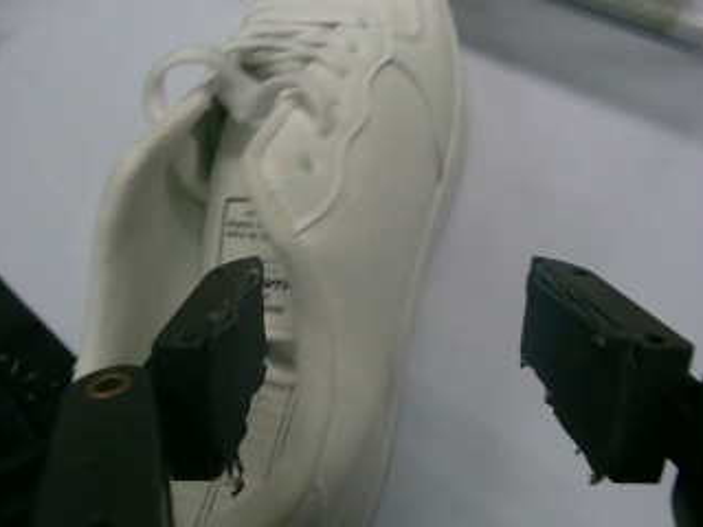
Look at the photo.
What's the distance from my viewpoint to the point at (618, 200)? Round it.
It's about 20 centimetres away.
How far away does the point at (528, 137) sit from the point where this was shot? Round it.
That's 22 centimetres.
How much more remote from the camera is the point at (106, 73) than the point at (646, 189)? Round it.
8 centimetres more distance.
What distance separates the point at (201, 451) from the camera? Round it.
Around 7 centimetres.
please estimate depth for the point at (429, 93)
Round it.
That's 17 centimetres.
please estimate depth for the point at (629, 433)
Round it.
Somewhere near 7 centimetres.
